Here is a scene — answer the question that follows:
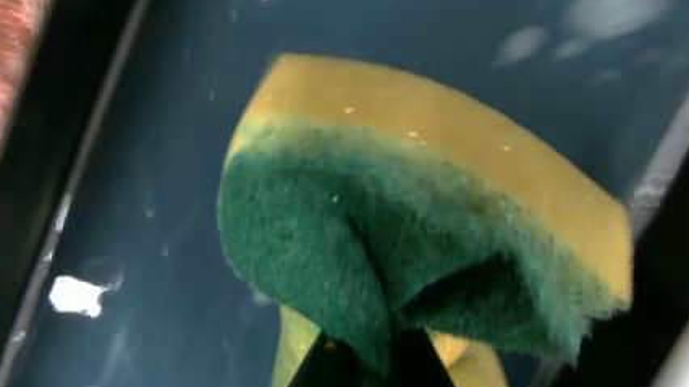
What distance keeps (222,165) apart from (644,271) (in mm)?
142

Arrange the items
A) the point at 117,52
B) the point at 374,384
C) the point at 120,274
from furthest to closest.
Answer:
the point at 120,274, the point at 117,52, the point at 374,384

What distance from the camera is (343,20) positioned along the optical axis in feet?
0.49

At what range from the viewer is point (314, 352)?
0.08m

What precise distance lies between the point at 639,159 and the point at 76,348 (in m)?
0.19

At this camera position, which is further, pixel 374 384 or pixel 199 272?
pixel 199 272

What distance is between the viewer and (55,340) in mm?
171

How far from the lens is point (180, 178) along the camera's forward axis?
0.520 feet

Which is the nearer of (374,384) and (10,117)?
(374,384)

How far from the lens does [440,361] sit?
76 mm

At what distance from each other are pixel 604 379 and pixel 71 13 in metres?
0.20

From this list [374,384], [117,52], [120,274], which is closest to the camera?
[374,384]

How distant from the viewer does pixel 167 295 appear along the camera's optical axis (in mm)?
170

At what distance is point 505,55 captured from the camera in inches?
6.11

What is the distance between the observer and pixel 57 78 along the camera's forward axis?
14.7 cm

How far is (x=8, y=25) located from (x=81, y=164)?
0.135 feet

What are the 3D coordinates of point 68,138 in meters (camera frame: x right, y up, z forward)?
(-0.078, 0.016, 0.152)

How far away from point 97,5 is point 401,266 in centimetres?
10.8

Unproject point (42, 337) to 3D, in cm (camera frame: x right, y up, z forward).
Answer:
(-9.3, -4.4, 17.0)

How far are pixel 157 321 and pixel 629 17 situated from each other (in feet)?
0.58

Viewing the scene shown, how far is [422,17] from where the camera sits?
0.491 feet

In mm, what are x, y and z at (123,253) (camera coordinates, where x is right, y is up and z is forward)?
(-66, -18, 164)

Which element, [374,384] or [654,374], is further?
[654,374]
